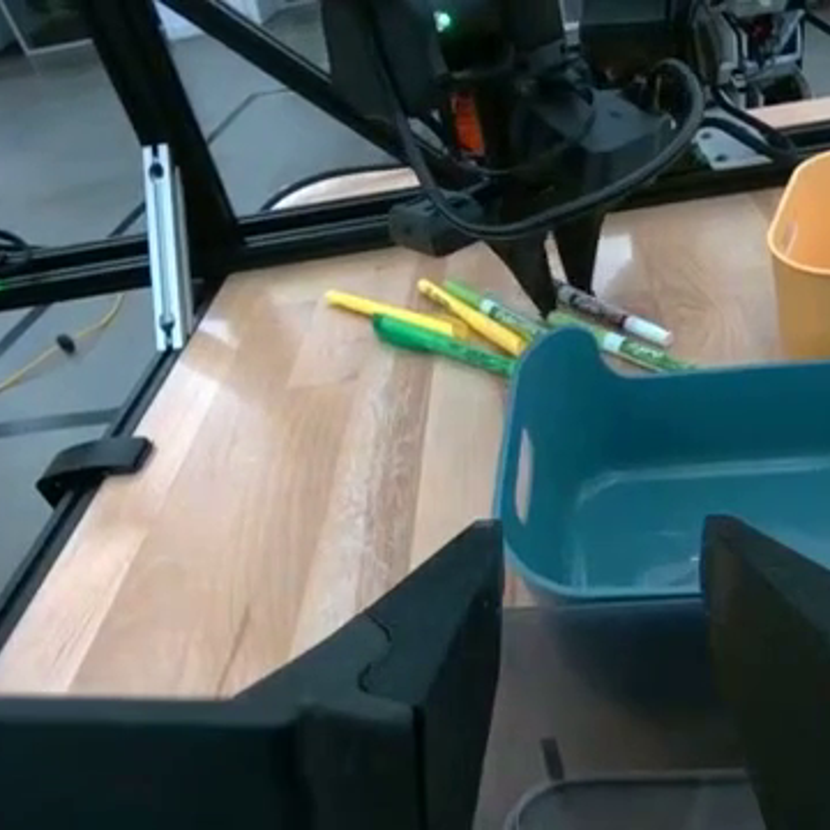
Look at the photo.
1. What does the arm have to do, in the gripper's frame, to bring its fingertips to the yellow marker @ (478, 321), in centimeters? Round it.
Move 4cm left, 5cm down and 36cm forward.
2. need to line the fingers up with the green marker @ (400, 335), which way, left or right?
Left!
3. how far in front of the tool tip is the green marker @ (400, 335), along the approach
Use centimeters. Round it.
36cm in the pointing direction.
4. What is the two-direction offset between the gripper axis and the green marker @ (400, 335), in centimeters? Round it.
Move 9cm left and 6cm down.
